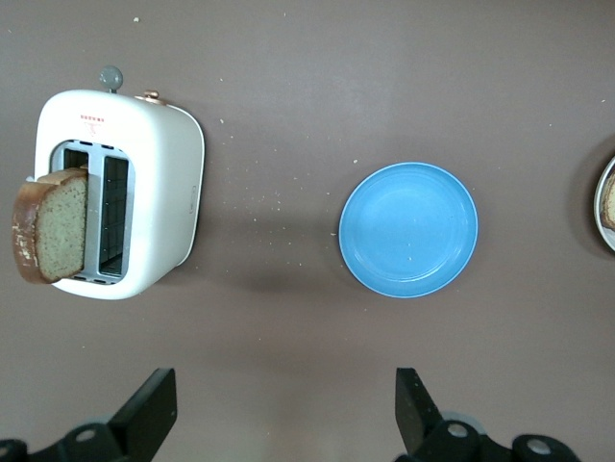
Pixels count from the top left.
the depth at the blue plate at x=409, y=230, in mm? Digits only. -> 548
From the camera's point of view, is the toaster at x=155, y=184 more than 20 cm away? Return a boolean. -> true
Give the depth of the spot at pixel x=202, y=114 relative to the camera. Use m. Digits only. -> 0.519
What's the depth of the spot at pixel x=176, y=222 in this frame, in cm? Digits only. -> 45.8
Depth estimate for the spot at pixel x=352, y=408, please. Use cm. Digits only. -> 62.2
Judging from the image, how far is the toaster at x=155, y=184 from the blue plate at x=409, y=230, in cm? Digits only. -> 35.1
